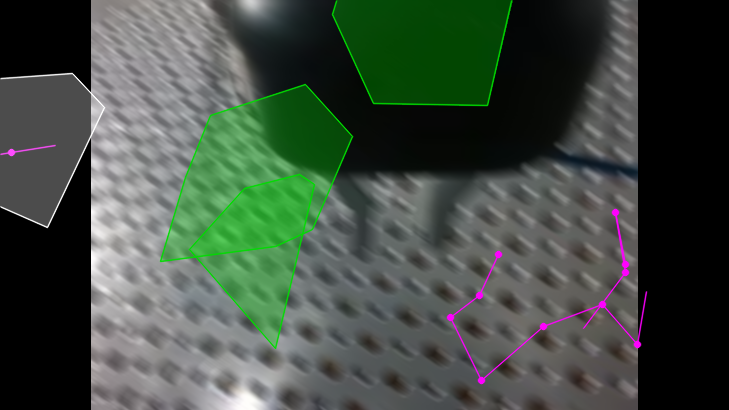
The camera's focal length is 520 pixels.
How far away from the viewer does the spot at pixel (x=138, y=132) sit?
316 millimeters

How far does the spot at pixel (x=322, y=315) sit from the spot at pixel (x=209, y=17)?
245 millimeters

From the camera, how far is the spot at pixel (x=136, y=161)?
303 millimeters

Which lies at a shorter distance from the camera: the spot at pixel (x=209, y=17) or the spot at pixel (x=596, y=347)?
The spot at pixel (x=596, y=347)

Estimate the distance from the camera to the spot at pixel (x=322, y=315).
233 millimeters

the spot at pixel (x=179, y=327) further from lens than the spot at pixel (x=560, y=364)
Yes

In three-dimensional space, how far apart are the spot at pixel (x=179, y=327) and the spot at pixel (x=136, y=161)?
114 millimeters

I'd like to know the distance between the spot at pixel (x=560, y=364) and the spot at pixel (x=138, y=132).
264 millimeters

